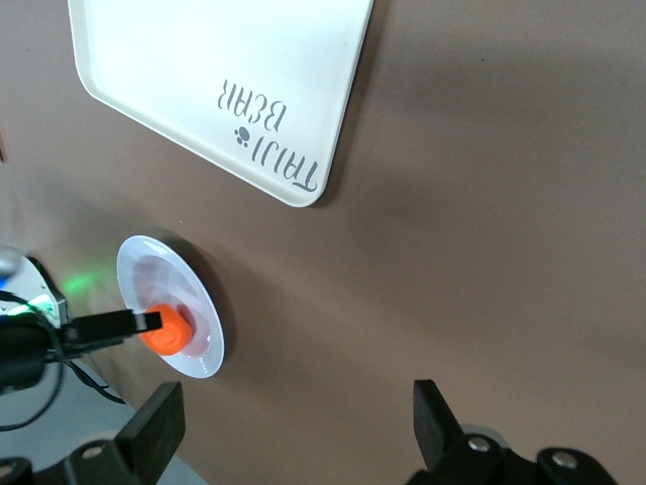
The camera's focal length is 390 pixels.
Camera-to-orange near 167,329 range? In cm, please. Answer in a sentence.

The orange near 167,329 appears at a camera distance of 54.0 centimetres.

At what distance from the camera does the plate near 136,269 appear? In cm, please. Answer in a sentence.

Judging by eye, the plate near 136,269 is 55.9 centimetres from the camera.

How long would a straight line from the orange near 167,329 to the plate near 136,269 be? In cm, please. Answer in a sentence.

Measured point to point, the orange near 167,329 and the plate near 136,269 are 10.0 centimetres apart.

